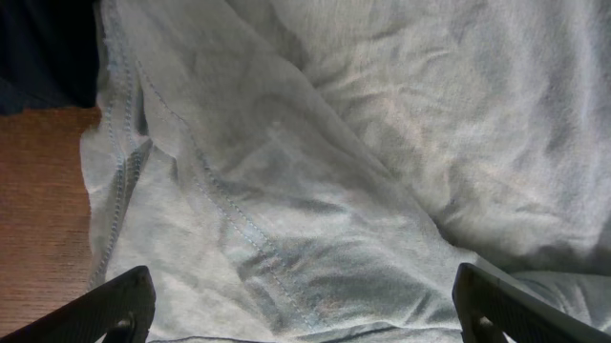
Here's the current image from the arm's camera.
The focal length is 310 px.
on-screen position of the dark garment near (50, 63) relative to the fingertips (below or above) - Above
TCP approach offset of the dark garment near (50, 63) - 36 mm
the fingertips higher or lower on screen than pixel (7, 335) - Higher
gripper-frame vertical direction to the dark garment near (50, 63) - Up
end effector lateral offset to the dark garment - Left 84 mm
